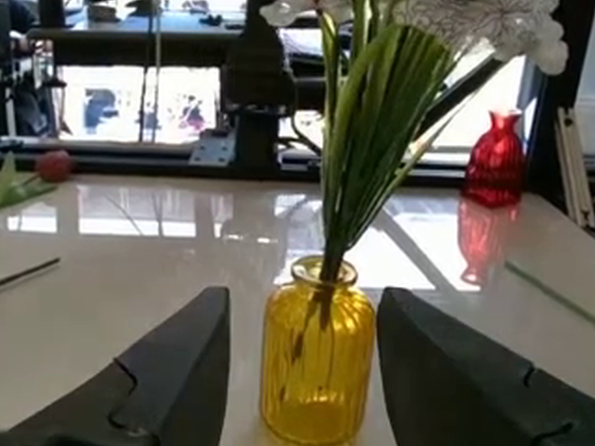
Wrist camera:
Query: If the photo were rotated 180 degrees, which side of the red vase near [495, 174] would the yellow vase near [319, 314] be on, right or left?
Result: right
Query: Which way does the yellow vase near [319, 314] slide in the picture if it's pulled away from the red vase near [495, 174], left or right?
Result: left
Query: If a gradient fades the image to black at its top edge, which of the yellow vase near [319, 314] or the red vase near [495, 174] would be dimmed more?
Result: the red vase
